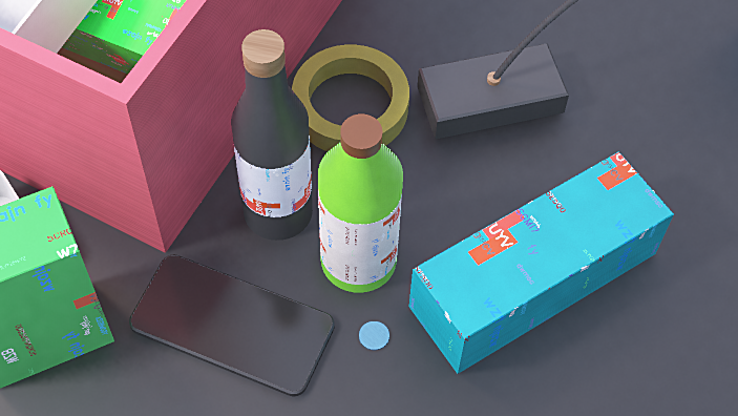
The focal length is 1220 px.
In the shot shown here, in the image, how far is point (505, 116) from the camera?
109.5cm

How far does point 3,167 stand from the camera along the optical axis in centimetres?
106.7

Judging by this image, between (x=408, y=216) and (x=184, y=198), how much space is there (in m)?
0.194

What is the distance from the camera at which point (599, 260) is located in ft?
3.175

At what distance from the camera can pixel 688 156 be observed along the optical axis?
43.18 inches

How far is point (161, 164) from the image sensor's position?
3.113 feet

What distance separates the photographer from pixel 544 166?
1.088 metres

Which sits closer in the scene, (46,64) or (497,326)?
(46,64)

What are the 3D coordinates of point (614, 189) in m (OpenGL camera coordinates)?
(0.200, 0.015, -0.996)

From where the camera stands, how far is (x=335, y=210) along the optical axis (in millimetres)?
916

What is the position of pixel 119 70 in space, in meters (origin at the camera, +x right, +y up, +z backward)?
(-0.232, 0.127, -1.130)

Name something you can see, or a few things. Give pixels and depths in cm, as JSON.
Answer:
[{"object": "bottle", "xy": [359, 207], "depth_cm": 90.4}, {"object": "coin", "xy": [374, 335], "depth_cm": 100.1}, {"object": "box", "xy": [538, 261], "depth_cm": 96.2}]

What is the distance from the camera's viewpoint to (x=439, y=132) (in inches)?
42.95

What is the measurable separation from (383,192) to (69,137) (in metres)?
0.249

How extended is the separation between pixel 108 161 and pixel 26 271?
12.7 cm

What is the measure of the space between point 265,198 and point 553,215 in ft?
0.763
